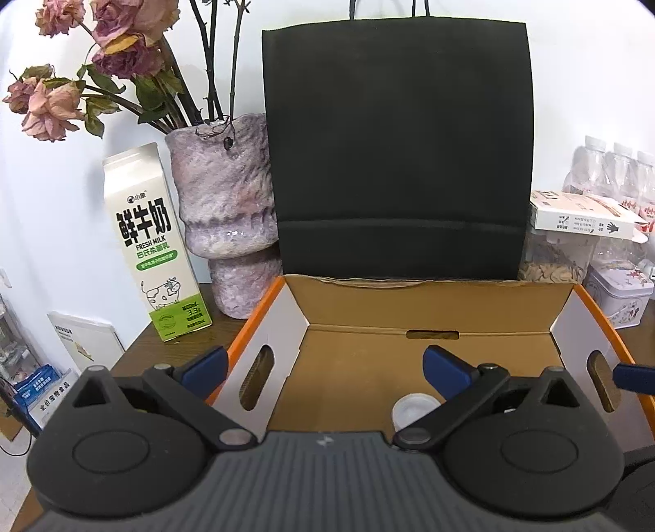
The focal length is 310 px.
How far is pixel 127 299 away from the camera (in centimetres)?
58.0

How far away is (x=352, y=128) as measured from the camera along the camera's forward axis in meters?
0.251

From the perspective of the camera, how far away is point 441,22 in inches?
7.25

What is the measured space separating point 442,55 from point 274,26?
22.9 cm

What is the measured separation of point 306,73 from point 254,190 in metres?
0.129

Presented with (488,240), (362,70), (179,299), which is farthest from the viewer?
(179,299)

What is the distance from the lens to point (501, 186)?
238 mm

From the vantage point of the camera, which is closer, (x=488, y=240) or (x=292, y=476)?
(x=292, y=476)

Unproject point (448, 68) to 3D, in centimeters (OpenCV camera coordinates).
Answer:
(10.5, -17.4, 20.4)

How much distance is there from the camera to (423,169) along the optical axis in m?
0.254

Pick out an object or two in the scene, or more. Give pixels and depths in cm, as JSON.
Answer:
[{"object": "white-and-green milk carton", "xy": [154, 246], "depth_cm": 29.8}, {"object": "tall black paper bag", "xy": [397, 164], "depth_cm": 25.8}]

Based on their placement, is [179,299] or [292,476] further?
[179,299]

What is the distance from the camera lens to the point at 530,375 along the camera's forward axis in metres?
0.243

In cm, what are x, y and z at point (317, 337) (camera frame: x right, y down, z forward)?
(-0.9, 7.1, 33.1)

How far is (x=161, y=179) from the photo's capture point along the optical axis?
10.93 inches

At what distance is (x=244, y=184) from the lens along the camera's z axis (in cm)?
29.1

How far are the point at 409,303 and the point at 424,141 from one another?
0.159 m

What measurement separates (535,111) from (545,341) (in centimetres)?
28.7
